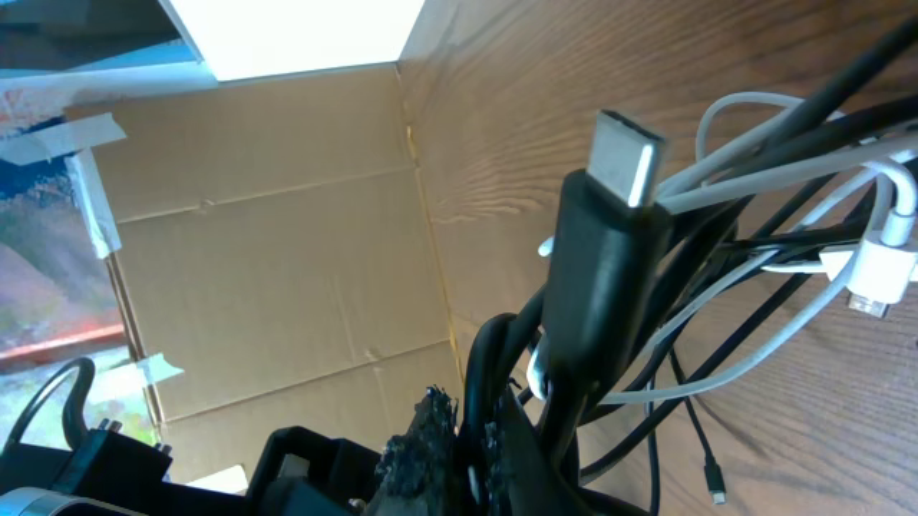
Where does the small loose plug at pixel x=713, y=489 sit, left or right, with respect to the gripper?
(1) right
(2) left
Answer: (1)
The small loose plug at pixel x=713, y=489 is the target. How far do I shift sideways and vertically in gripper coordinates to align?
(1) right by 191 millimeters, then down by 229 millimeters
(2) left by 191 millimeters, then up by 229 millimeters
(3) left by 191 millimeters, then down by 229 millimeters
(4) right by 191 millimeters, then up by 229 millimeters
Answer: (1)
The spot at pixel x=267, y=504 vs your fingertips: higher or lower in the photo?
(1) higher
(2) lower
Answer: (2)
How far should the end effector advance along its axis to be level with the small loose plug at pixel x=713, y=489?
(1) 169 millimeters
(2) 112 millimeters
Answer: (1)
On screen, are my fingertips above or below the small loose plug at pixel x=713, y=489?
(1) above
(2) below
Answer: (1)
